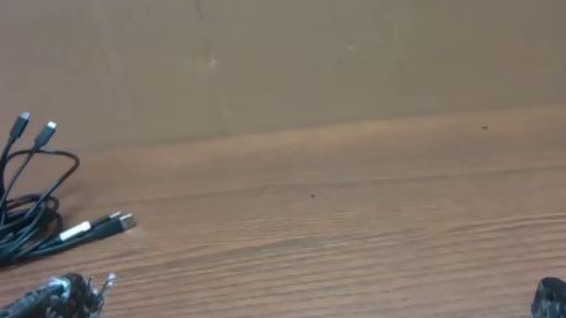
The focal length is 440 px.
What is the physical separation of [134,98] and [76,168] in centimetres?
12.5

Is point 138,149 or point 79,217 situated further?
point 138,149

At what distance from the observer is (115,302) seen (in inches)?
15.07

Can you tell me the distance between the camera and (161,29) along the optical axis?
0.595 meters

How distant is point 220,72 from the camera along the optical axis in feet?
2.009

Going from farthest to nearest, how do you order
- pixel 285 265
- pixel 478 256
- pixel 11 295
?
pixel 11 295, pixel 285 265, pixel 478 256

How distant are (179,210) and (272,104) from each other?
0.690ft

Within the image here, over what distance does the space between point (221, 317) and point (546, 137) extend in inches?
16.30

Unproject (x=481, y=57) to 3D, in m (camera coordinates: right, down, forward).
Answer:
(0.263, -0.135, 0.556)

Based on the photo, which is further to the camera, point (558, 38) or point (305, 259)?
point (558, 38)

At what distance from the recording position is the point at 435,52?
0.561 m

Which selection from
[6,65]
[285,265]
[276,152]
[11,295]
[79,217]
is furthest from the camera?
[6,65]

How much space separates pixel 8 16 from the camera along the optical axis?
24.20 inches

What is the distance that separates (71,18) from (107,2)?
0.192 feet

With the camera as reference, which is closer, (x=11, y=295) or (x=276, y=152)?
(x=11, y=295)

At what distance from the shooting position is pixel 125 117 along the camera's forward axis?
662 millimetres

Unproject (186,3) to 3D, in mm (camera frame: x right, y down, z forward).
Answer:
(-125, -204, 576)

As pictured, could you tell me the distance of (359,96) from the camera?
1.975 ft

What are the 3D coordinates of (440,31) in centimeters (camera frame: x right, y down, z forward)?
(20.5, -16.6, 54.8)

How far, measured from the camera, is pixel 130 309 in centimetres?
37.1

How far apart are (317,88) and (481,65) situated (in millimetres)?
223

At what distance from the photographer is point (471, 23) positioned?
0.538 metres
